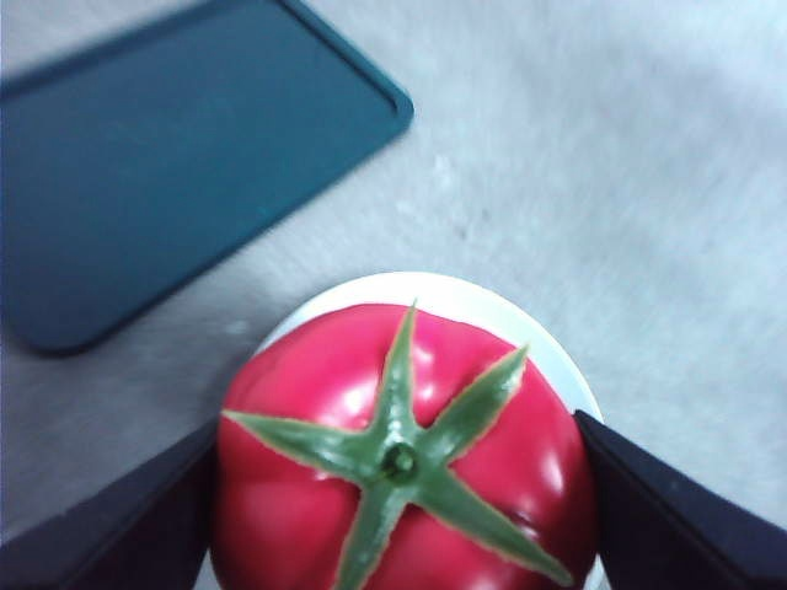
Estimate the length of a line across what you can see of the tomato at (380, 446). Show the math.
Physical span ≈ 7.2 cm
Opposite edges: (218, 446), (582, 446)
Apparent span = 582 - 218 = 364 px
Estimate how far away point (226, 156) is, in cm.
32.8
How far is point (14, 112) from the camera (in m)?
0.309
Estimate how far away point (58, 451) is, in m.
0.243
